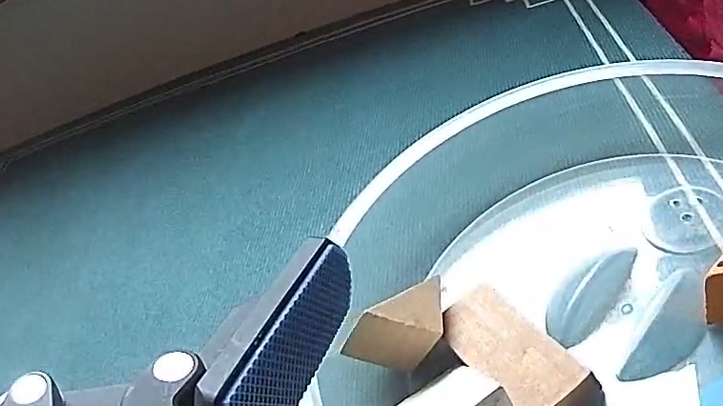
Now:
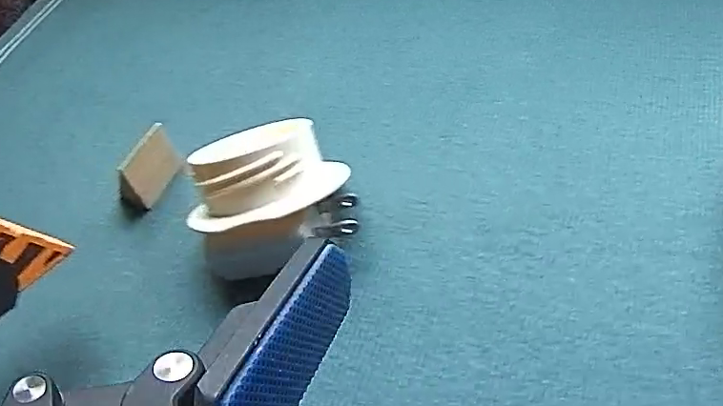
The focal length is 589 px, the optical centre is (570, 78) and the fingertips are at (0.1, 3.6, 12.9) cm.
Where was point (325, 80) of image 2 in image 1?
[74, 332]
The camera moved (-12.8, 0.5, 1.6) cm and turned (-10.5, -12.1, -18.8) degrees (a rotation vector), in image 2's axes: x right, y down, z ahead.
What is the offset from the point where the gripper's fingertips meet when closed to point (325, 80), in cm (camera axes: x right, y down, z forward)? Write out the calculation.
Match in image 1: (74, 332)
Lens distortion: too large to triangulate
Depth ≈ 27.5 cm
Right of the camera ≈ -12.2 cm
Down from the camera ≈ 0.1 cm
From the fingertips = (right, down, depth) - fingertips = (-12.2, 0.1, 27.5) - (0.1, 3.6, 12.9) = (-12.3, -3.5, 14.6) cm
If I closed now, would that point be between the fingertips? no
